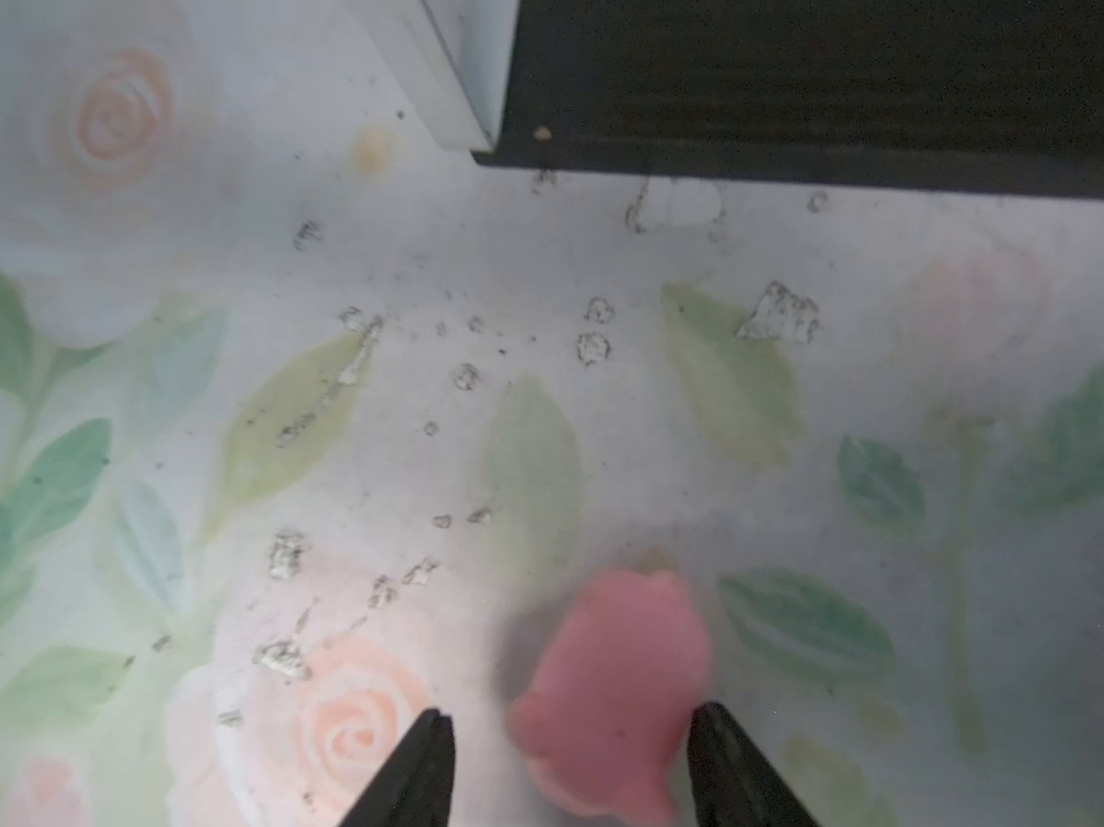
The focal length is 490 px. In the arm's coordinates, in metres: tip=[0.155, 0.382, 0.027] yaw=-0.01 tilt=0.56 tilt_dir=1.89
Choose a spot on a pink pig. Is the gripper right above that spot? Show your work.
Pink pig: at (602, 749)
Going straight down, the gripper lands at: (573, 689)
Error right in the picture ≈ 0.008 m
Error up in the picture ≈ -0.005 m
Picture right, in the arm's axes = (cos(yaw), sin(yaw)) = (cos(-0.01), sin(-0.01)) = (1.000, -0.010)
Picture up, in the arm's axes = (-sin(yaw), cos(yaw)) = (0.010, 1.000)
Move = error right × picture right + error up × picture up = 0.008 × (1.000, -0.010) + (-0.005) × (0.010, 1.000) = (0.008, -0.005) m
Target = tip + move = (0.155, 0.382) + (0.008, -0.005) = (0.163, 0.377) m
Distance to move = √(0.008² + (-0.005)²) = 0.009 m
Lined up (within 0.02 m)? 0.009 < 0.02, so yes
